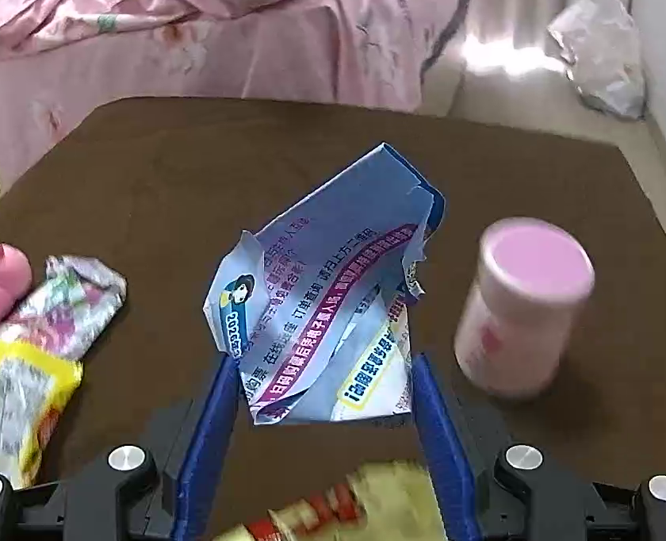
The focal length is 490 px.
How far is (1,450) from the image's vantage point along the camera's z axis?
169 millimetres

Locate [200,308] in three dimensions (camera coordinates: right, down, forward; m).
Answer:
(-0.073, 0.021, 0.264)

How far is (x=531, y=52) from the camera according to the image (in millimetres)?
1943

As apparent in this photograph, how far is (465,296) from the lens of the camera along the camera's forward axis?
0.270 metres

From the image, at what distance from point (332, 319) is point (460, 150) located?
1.049ft

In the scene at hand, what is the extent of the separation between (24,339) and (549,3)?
7.378 feet

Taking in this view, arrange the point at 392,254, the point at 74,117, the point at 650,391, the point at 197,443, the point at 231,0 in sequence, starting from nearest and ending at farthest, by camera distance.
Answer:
the point at 197,443 → the point at 392,254 → the point at 650,391 → the point at 231,0 → the point at 74,117

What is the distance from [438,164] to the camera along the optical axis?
1.243 ft

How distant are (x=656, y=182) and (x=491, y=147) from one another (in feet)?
3.613

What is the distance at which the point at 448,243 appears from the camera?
1.005 feet

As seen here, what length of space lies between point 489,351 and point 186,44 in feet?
1.628

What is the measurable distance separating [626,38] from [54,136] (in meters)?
1.736

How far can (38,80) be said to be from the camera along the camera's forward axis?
63.9 cm

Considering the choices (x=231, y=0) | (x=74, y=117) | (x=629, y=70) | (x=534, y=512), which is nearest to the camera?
(x=534, y=512)

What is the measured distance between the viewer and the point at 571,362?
23.1 cm

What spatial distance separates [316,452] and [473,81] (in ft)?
6.122

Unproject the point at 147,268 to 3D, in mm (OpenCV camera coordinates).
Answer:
(-114, 0, 288)

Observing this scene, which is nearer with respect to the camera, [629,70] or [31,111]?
[31,111]

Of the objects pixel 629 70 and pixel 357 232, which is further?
pixel 629 70

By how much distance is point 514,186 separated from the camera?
356 millimetres

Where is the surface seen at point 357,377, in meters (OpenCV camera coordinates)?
(0.006, 0.025, 0.112)

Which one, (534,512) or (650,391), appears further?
(650,391)

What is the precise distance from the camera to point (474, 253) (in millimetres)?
297
